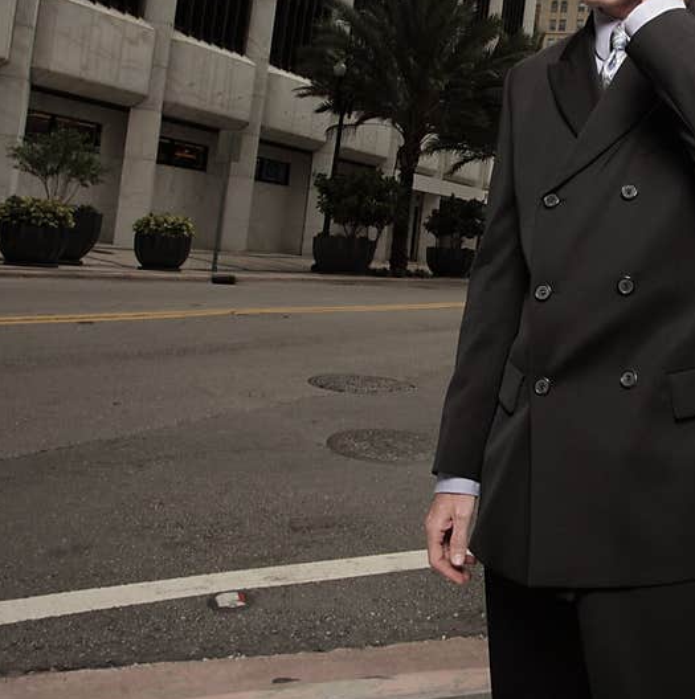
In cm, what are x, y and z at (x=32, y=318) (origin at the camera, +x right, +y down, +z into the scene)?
(-363, -36, 1028)

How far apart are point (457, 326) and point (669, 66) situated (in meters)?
13.4

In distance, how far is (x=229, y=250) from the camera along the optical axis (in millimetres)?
32466

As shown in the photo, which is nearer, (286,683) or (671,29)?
(671,29)

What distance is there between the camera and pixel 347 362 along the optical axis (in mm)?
9731

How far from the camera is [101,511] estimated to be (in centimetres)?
454

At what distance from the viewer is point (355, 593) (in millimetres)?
3767

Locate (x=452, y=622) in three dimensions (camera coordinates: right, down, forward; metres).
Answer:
(0.41, 1.07, 3.56)

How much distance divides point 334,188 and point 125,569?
23763 mm

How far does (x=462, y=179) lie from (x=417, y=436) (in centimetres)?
4110

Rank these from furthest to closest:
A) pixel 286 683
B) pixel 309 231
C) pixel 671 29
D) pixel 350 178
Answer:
pixel 309 231 → pixel 350 178 → pixel 286 683 → pixel 671 29

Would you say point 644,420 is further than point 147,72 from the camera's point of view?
No

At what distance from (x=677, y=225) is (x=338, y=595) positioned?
273 cm

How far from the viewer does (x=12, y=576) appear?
3.69m

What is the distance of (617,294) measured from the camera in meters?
1.34

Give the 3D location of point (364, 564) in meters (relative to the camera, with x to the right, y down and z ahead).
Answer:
(0.08, 0.97, 4.10)

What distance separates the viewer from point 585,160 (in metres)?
1.40

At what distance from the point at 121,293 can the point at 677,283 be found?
44.9 feet

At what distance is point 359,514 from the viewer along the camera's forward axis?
481cm

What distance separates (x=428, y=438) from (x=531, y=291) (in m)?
5.22

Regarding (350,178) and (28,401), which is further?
(350,178)

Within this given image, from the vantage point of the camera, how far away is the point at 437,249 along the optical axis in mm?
31963

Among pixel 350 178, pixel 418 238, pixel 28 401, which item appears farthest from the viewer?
pixel 418 238
